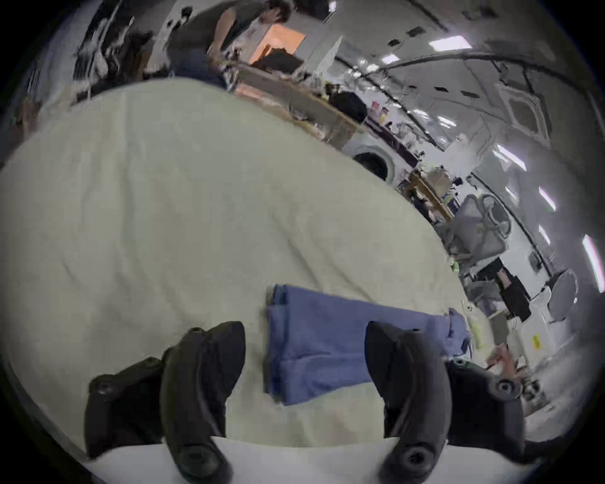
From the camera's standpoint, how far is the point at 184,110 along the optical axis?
10.94 inches

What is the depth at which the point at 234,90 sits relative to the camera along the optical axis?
1.919 feet

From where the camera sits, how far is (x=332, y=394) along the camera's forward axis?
0.147m

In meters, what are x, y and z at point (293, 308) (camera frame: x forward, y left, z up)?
(0.175, 0.010, -0.066)

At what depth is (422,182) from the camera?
4.074 ft

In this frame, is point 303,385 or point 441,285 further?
point 441,285

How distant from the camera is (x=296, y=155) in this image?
418 millimetres

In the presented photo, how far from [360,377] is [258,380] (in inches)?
5.10

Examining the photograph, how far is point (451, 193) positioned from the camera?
1.439 m

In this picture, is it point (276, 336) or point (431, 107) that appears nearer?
point (276, 336)

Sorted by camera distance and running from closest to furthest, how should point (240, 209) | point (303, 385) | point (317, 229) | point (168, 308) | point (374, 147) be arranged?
point (168, 308) → point (303, 385) → point (240, 209) → point (317, 229) → point (374, 147)

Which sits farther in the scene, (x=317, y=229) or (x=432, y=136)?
(x=432, y=136)

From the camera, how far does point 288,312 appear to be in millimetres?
169

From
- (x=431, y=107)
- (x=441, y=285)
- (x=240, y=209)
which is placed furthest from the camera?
(x=431, y=107)

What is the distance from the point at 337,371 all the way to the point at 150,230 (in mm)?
245

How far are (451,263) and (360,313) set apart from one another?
1.010 m

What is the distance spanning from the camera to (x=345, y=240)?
0.309m

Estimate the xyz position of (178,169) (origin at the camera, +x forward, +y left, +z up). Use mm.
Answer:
(193, 168, 98)

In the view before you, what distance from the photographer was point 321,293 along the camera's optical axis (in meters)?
0.203

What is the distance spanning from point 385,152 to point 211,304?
1.421 meters

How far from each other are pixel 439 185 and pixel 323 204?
1.597 m

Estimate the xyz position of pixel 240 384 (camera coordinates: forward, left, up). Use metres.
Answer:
(0.112, 0.051, -0.117)

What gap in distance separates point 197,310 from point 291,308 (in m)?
0.091
